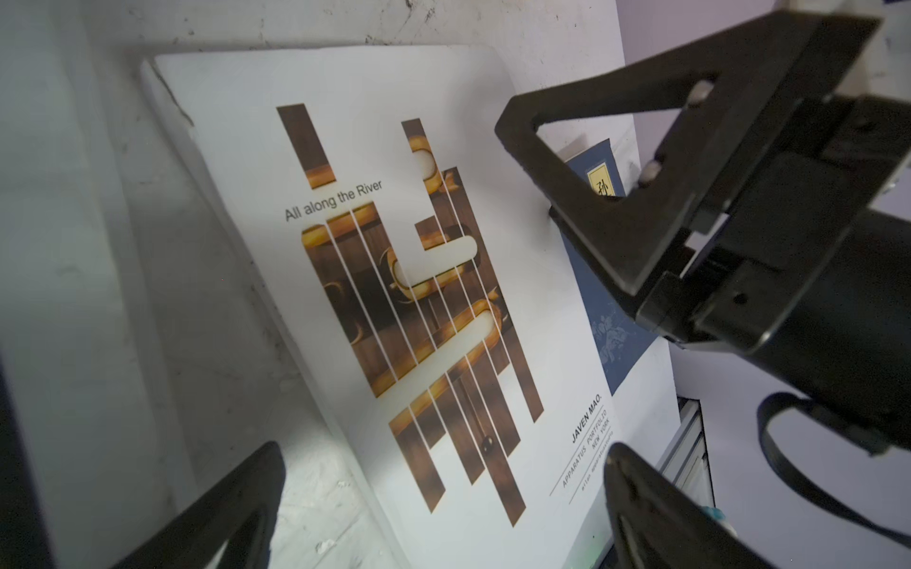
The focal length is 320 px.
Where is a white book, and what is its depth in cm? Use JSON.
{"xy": [375, 200], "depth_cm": 14.1}
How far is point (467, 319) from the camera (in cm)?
16.9
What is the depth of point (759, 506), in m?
0.430
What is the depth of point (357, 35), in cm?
15.4
